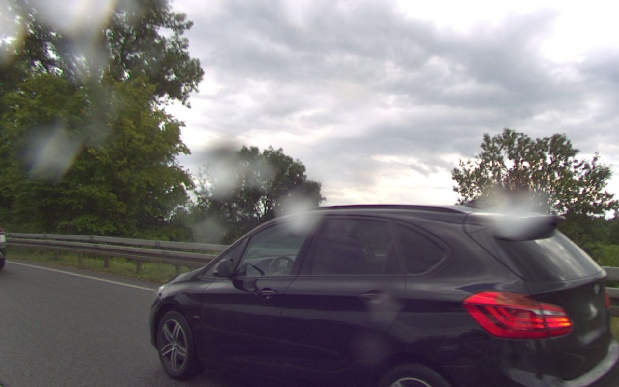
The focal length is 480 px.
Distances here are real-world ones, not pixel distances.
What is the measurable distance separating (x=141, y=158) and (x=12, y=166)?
816cm

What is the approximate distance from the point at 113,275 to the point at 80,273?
104 cm

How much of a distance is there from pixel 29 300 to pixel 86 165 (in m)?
15.6

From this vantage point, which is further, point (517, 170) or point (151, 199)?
point (151, 199)

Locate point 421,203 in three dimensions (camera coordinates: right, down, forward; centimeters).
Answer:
(72, 6, 302)

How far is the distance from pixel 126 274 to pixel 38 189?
1270cm

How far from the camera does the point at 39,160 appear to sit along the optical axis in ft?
77.6

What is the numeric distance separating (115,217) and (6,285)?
1345 centimetres

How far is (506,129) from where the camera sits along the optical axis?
28.2 meters

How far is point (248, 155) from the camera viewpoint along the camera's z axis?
4142 cm

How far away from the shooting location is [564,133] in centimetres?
2601

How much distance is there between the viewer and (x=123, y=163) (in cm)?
2272

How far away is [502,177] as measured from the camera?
26917 millimetres

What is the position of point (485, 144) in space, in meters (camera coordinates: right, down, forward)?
(10.92, -2.99, 29.41)

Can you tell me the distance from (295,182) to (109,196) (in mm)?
18465

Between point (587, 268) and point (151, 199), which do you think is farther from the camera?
point (151, 199)

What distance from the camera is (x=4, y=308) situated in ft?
27.9

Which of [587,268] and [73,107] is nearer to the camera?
[587,268]

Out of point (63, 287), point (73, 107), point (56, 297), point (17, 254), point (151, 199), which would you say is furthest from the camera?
point (151, 199)

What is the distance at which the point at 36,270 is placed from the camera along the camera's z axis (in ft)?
46.9

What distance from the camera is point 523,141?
2767 centimetres

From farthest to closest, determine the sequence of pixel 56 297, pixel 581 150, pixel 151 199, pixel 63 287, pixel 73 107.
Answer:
pixel 151 199 > pixel 73 107 > pixel 581 150 > pixel 63 287 > pixel 56 297

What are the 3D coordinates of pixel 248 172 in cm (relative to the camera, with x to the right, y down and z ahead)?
(-500, -171, 4055)
